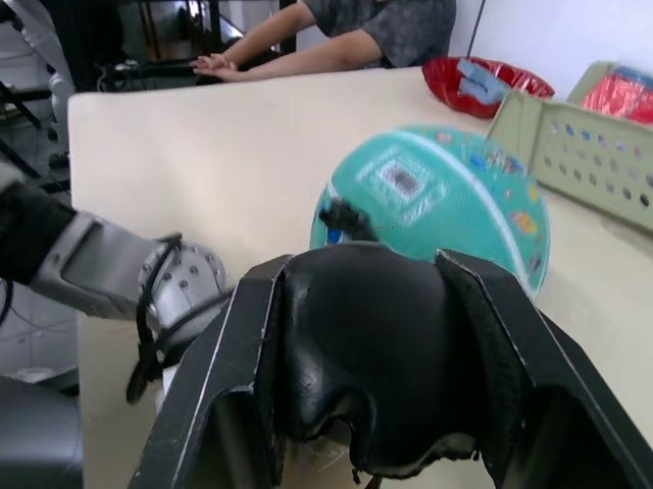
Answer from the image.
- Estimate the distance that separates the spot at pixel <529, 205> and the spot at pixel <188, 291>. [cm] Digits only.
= 22.8
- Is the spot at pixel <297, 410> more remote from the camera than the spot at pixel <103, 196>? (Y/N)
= N.
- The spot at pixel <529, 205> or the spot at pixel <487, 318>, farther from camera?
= spot at pixel <529, 205>
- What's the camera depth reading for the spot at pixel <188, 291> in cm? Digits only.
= 25.4
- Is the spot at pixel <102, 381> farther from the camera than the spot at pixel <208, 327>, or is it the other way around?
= spot at pixel <102, 381>
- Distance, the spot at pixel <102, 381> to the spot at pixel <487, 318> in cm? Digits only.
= 30.0
